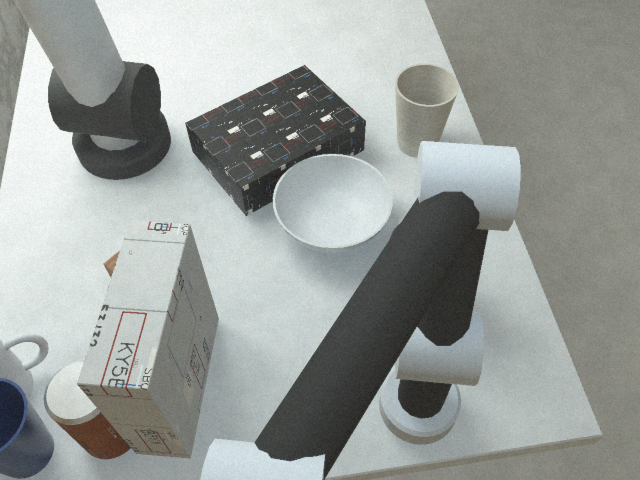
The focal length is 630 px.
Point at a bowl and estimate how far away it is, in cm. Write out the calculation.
Position in the image: (332, 202)
Endpoints: (273, 203), (392, 203)
Size in pixels = 392 - 273 = 119 px
Real size ≈ 15.8 cm
Depth = focal length · real size / size in pixels = 630 · 15.8 / 119 = 83.6 cm
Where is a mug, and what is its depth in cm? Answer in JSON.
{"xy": [16, 366], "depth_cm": 70.6}
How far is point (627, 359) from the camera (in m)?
1.397
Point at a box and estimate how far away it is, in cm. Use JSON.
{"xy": [153, 341], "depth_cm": 55.4}
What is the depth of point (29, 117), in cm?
100.2
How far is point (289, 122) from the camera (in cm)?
90.1
